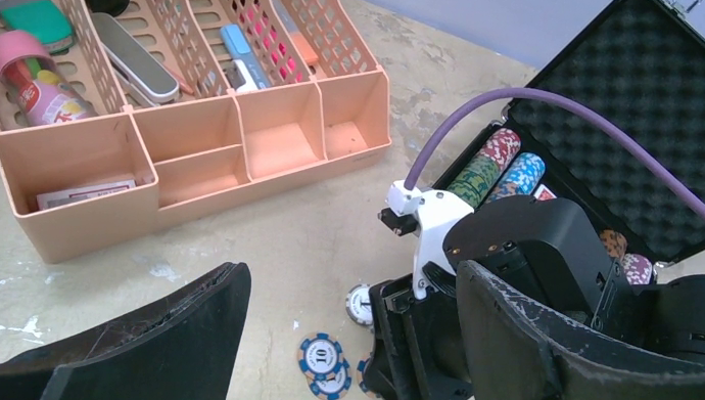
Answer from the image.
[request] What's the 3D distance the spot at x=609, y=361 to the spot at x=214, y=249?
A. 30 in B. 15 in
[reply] B.
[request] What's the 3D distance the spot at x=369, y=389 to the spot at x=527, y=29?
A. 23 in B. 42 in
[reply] A.
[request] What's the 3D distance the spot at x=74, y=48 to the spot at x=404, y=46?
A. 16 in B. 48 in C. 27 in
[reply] A.
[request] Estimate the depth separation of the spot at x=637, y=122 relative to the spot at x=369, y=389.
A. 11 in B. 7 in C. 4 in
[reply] C.
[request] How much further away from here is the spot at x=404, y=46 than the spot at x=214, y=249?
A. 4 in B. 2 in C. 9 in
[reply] C.
